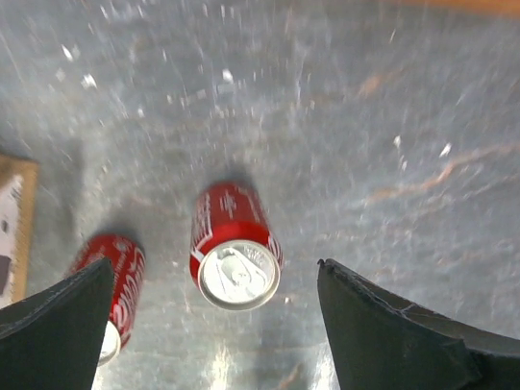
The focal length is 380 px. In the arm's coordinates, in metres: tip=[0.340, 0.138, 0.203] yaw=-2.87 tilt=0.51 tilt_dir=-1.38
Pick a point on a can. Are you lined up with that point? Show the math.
Can: at (236, 250)
Where the gripper would land: (206, 166)
Gap right in the image ≈ 0.017 m
Gap up in the image ≈ -0.030 m
Image right, in the arm's axes = (cos(yaw), sin(yaw)) = (cos(-2.87), sin(-2.87)) = (-0.963, -0.268)
Image up, in the arm's axes = (-sin(yaw), cos(yaw)) = (0.268, -0.963)
Move = gap right × image right + gap up × image up = 0.017 × (-0.963, -0.268) + (-0.030) × (0.268, -0.963) = (-0.024, 0.024) m
Goal = tip + move = (0.340, 0.138) + (-0.024, 0.024) = (0.316, 0.162) m
Length of the move = √((-0.024)² + 0.024²) = 0.034 m
Lined up (within 0.02 m)? 0.034 ≥ 0.02, so no
